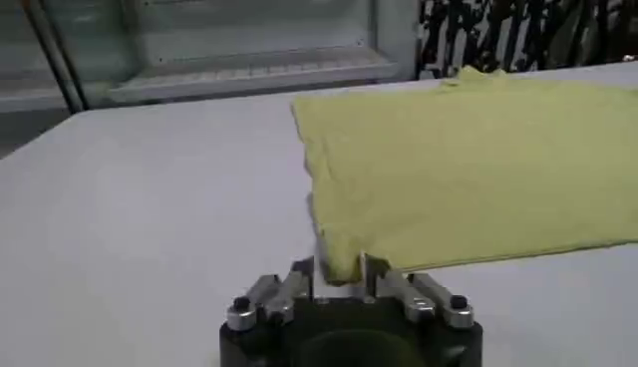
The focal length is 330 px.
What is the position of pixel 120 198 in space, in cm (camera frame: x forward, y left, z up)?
(32.7, 20.0, -1.1)

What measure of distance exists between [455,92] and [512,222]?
1.205 ft

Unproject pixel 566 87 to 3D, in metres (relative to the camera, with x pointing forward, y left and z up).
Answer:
(0.555, -0.420, 0.171)

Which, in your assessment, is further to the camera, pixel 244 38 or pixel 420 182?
pixel 244 38

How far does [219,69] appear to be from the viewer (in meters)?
1.134

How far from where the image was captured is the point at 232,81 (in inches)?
39.81

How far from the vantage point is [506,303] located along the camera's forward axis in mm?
196

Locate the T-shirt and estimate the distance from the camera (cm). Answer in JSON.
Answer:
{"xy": [469, 170], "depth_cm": 33.4}

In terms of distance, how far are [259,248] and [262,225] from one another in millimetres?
29

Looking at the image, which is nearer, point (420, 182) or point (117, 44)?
point (420, 182)

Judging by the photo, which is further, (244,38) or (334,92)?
(244,38)

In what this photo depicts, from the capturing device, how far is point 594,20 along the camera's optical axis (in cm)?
118.8

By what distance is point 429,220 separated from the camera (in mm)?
265

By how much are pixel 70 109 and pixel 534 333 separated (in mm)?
1121

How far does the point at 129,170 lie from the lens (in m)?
0.381

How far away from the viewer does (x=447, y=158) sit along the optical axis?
35.8 cm

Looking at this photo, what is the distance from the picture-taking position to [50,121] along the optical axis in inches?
50.26

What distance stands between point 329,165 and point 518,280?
207 mm
